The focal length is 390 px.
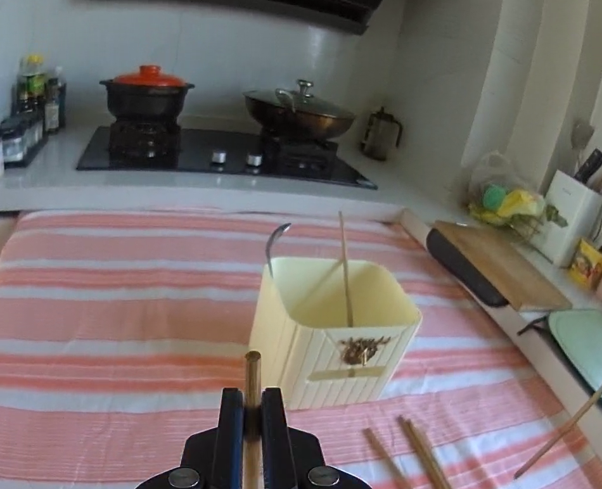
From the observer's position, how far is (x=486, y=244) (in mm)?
848

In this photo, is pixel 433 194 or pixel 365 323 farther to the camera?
pixel 433 194

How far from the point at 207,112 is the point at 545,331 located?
1152 millimetres

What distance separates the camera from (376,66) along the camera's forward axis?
4.455 ft

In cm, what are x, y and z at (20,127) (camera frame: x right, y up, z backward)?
(-61.8, 29.7, -69.8)

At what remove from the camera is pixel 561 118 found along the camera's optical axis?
0.910 meters

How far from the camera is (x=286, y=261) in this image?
1.495 ft

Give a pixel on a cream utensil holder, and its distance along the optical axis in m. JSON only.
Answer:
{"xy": [337, 334], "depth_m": 0.366}

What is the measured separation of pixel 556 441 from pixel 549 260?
0.675m

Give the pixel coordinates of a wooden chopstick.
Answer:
(251, 451)

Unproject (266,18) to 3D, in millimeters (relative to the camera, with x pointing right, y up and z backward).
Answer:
(-87, 762, -1150)

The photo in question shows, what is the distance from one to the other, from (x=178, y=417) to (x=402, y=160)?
1.177 m

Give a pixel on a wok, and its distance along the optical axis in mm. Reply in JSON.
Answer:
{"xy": [299, 116], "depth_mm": 956}

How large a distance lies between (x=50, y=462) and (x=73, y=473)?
0.027 metres

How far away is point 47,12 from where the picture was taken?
86.8 centimetres

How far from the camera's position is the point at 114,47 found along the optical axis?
1.021 meters

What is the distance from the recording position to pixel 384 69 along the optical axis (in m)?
1.374

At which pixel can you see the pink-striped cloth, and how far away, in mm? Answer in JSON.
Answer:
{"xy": [99, 325], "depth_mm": 442}

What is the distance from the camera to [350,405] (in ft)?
1.429

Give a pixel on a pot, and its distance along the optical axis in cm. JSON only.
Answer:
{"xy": [147, 94], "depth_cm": 84.6}

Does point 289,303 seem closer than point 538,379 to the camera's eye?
Yes
